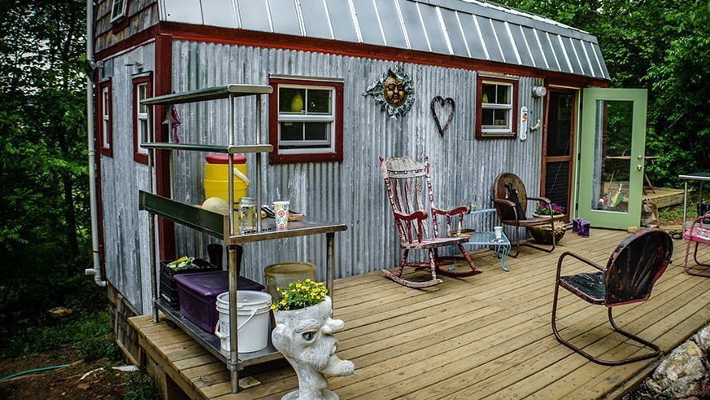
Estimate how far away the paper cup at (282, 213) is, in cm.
320.3
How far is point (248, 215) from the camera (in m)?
3.088
